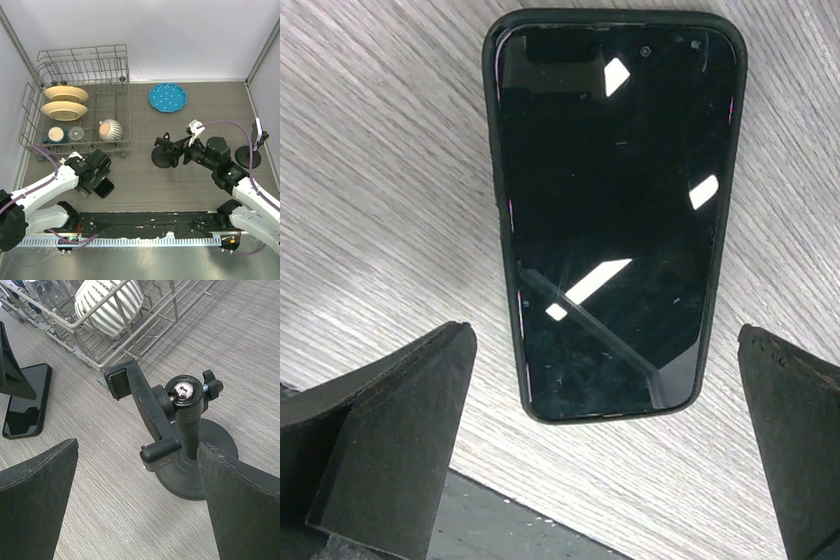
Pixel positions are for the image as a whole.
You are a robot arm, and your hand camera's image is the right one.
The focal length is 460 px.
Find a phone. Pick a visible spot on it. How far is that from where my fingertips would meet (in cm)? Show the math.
Where the fingertips would meet: pixel (604, 338), depth ≈ 14.9 cm
Phone: pixel (614, 209), depth ≈ 14.9 cm
Ahead = object depth − fingertip depth = 14.9 − 14.9 = 0.0 cm
Right of the fingertips ≈ 0.3 cm
Down from the fingertips ≈ -4.2 cm
Straight-line distance = √(ahead² + right² + down²) = √(0.0² + 0.3² + (-4.2)²) = 4.2 cm
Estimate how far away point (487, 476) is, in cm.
21.6
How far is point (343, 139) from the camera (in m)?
0.14
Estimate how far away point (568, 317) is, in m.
0.17
